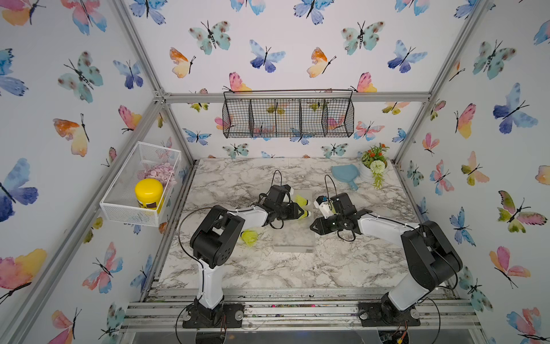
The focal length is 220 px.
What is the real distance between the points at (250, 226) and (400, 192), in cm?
82.6
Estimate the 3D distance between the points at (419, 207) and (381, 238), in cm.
63.4
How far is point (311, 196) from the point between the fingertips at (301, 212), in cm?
9.7
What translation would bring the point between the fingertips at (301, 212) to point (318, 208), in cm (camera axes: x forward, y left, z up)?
-9.7, -6.0, 2.7
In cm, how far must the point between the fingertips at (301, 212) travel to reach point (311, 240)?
12.7
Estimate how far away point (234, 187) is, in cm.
112.0
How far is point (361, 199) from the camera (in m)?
1.08
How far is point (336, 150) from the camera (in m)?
1.22
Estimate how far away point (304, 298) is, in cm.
81.0
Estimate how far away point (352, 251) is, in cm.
90.5
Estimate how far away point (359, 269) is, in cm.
86.1
